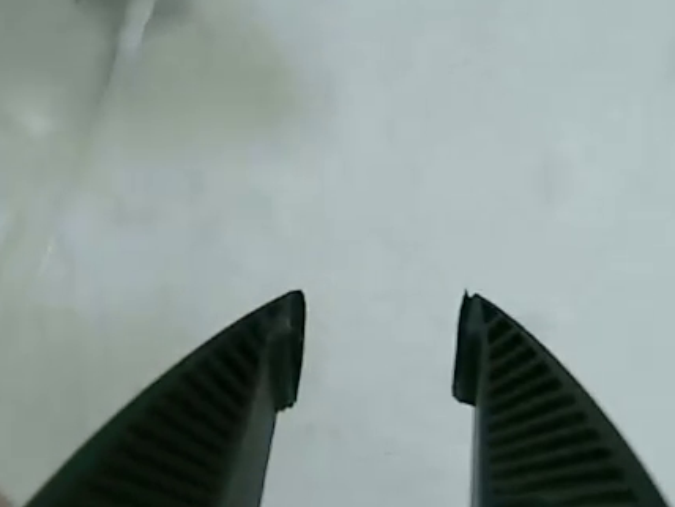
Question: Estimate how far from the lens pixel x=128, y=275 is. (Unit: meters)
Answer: Depth: 0.183 m.

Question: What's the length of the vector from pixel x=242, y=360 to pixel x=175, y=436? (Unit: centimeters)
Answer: 2.0 cm or so.

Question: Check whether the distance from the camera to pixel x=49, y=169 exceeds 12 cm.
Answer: yes

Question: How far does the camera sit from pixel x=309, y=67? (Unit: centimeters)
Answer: That's 16.5 cm.

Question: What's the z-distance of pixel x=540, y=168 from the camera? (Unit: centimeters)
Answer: 17.4 cm.

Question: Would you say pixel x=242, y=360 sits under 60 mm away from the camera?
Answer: no

